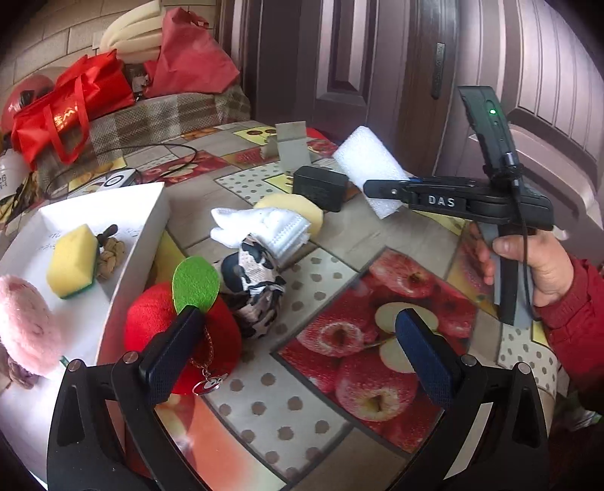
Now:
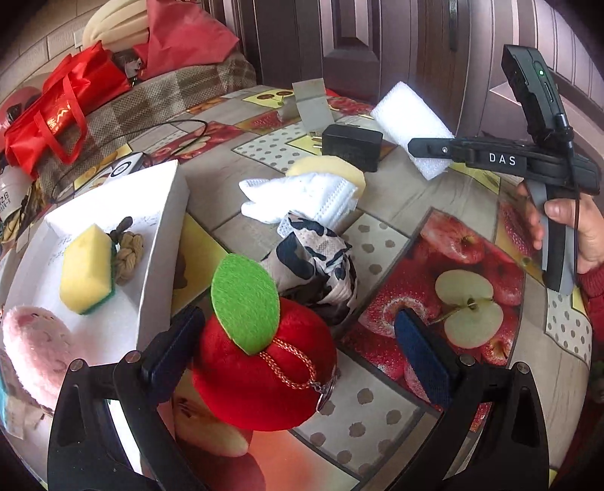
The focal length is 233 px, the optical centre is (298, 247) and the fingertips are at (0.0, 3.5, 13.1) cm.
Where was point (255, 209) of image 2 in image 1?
[222, 235]
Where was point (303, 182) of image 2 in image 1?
[262, 215]
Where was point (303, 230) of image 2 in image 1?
[245, 253]
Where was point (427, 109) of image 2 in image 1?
[385, 152]
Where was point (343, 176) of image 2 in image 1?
[299, 213]
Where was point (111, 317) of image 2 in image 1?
[86, 305]
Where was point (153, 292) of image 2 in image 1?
[125, 291]
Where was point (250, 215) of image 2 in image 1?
[218, 239]
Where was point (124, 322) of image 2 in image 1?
[97, 311]
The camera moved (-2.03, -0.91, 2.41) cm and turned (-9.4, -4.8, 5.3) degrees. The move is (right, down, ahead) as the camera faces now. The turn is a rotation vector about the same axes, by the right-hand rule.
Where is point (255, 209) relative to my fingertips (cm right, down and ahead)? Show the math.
Same point in image 1: (222, 235)
Lens distortion: too large to triangulate
Depth by eye ≈ 17.1 cm
Right of the camera = (x - centre x) * depth / focal length = (255 - 298) * 17.1 / 233 = -3.2 cm
Down from the camera = (y - centre y) * depth / focal length = (209 - 247) * 17.1 / 233 = -2.8 cm
Offset = (right, down, depth) - fingertips = (-3.2, -2.8, 17.1) - (0.0, 3.5, 13.1) = (-3.2, -6.3, 4.0) cm
Is that point where the fingertips would close? no
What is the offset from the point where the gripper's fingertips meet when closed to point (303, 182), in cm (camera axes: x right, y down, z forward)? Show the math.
Same point in image 1: (262, 215)
Lens distortion: small
With the camera's turn undone = (262, 215) rotated by (9.4, 4.8, -5.3) degrees = (276, 178)
Disparity in x = 276 - 303 = -27 px
Pixels from centre = 276 - 298 = -22 px
Depth = (focal length * move right - pixels from centre * move ahead) / disparity = (233 * (-2.03) - (-22) * 2.41) / (-27) = (-472.99 - (-53.02)) / (-27) = -419.97 / (-27) = 15.6 cm
Right of the camera = (x - centre x) * depth / focal length = (303 - 298) * 15.6 / 233 = 0.3 cm
Down from the camera = (y - centre y) * depth / focal length = (182 - 247) * 15.6 / 233 = -4.4 cm
Offset = (right, down, depth) - fingertips = (0.3, -4.4, 15.6) - (0.0, 3.5, 13.1) = (0.3, -7.9, 2.5) cm
Is that point where the fingertips would close? no
